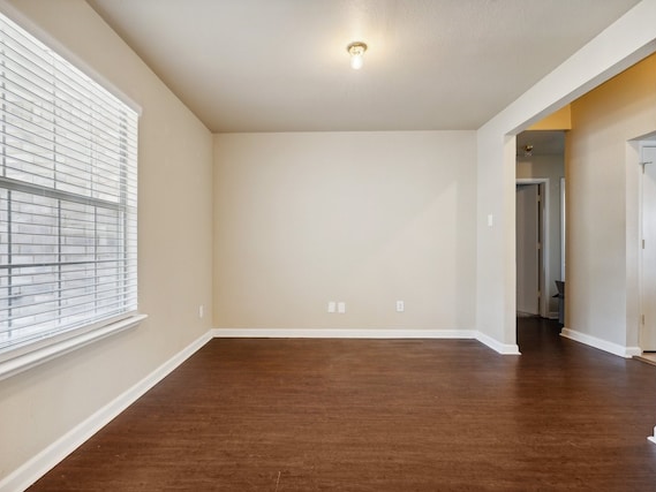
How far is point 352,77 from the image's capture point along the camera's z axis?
2.68 metres

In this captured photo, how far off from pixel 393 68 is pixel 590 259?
122 inches

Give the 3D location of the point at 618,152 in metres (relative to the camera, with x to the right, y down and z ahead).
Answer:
(2.92, -0.94, 3.53)

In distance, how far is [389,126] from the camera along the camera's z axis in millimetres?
3817

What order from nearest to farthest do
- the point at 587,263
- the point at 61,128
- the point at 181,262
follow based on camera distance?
the point at 61,128 → the point at 181,262 → the point at 587,263

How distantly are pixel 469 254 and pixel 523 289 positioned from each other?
2321mm

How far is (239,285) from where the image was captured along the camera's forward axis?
3.99m

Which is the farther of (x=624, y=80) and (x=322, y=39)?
(x=624, y=80)

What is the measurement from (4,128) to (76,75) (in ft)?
1.94

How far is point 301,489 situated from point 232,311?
2734 mm

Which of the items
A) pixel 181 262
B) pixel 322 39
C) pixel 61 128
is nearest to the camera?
pixel 61 128

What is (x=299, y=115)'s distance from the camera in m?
3.45

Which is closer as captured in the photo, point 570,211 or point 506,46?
point 506,46

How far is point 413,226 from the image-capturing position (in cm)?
401

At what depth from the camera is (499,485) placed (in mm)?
1544

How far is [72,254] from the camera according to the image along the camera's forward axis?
68.5 inches

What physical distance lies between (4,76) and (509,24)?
8.65 ft

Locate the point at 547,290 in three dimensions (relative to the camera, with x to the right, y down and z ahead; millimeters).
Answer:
(3316, 684, 5266)

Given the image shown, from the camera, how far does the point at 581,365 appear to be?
10.3 ft

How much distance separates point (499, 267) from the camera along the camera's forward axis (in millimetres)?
3483

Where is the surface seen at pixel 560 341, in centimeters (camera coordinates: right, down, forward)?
(263, 109, 394)

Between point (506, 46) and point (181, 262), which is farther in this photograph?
point (181, 262)

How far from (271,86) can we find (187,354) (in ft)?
8.48
